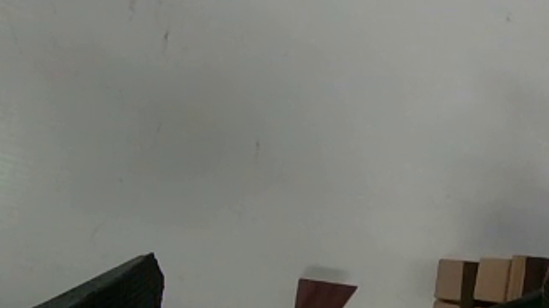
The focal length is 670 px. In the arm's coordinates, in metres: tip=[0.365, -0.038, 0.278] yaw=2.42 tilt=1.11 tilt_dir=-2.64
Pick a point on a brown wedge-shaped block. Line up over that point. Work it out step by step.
Brown wedge-shaped block: at (321, 298)
Going straight down, the gripper lands at: (95, 265)
Offset right in the picture ~ 0.140 m
Offset up in the picture ~ -0.020 m
Picture right, in the arm's axes = (cos(yaw), sin(yaw)) = (cos(2.42), sin(2.42)) = (-0.751, 0.661)
Picture up, in the arm's axes = (-sin(yaw), cos(yaw)) = (-0.661, -0.751)
Move = offset right * picture right + offset up * picture up = 0.140 * (-0.751, 0.661) + (-0.020) * (-0.661, -0.751) = (-0.092, 0.108) m
Target = tip + move = (0.365, -0.038) + (-0.092, 0.108) = (0.273, 0.070) m
Distance to move = sqrt((-0.092)**2 + 0.108**2) = 0.142 m
Lined up before the move (within 0.02 m)? 0.142 >= 0.02, so no
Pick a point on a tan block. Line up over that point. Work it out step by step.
Tan block: at (490, 286)
Going straight down, the gripper lands at: (95, 265)
Offset right in the picture ~ 0.246 m
Offset up in the picture ~ -0.011 m
Picture right, in the arm's axes = (cos(yaw), sin(yaw)) = (cos(2.42), sin(2.42)) = (-0.751, 0.661)
Picture up, in the arm's axes = (-sin(yaw), cos(yaw)) = (-0.661, -0.751)
Move = offset right * picture right + offset up * picture up = 0.246 * (-0.751, 0.661) + (-0.011) * (-0.661, -0.751) = (-0.177, 0.171) m
Target = tip + move = (0.365, -0.038) + (-0.177, 0.171) = (0.188, 0.133) m
Distance to move = sqrt((-0.177)**2 + 0.171**2) = 0.246 m
Lined up before the move (within 0.02 m)? 0.246 >= 0.02, so no
